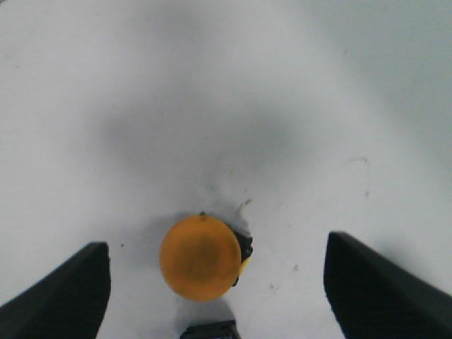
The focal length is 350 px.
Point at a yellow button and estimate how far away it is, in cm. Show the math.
Pixel: (200, 250)
Opposite edges: (171, 287), (230, 228)
Size in the image = √((230 - 171)² + (287 - 228)²) = 83 px
Real size ≈ 3.7 cm
Distance from the camera = focal length · real size / size in the image = 350 · 3.7 / 83 = 15.6 cm
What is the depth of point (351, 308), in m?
0.104
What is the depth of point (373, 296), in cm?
9.4
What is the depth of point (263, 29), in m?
0.249
